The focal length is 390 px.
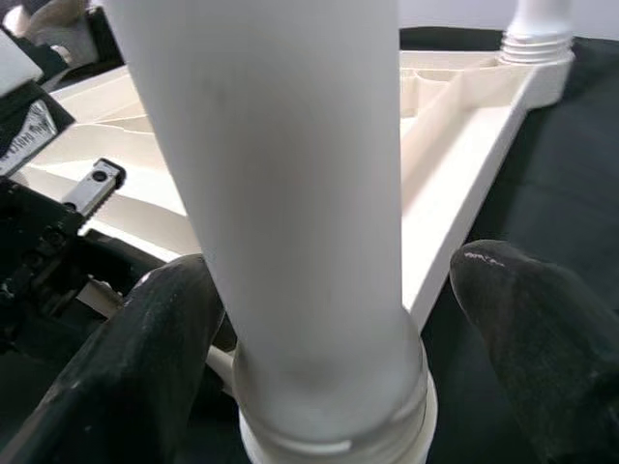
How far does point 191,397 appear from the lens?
7.6 centimetres

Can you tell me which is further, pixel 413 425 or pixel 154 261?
pixel 154 261

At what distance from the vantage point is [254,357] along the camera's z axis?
0.074 meters

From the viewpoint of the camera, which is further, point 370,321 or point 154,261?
point 154,261

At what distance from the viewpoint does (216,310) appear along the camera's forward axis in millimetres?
88

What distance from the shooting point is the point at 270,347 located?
6.9 centimetres

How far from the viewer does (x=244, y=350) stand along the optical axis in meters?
0.076

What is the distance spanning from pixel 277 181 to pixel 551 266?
0.056 m

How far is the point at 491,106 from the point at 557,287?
1.020 feet

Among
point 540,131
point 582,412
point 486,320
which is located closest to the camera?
point 582,412

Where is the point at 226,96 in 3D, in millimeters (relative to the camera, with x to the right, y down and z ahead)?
(-10, -16, 48)

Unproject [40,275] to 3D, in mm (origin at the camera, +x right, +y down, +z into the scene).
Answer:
(-98, 17, 140)

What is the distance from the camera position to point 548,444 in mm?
65

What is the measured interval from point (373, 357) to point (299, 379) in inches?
0.57

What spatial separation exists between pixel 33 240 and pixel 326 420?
12.9 centimetres

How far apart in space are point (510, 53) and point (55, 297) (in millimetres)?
383

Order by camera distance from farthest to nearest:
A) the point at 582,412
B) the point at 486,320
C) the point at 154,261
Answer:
the point at 154,261 → the point at 486,320 → the point at 582,412

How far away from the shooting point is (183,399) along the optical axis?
0.235ft

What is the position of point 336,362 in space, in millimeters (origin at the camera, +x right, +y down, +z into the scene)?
(4, 24, 70)

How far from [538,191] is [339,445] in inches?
8.98

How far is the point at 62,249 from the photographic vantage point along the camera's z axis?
0.148 meters

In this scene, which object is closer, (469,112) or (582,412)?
(582,412)

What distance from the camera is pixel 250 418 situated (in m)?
0.084
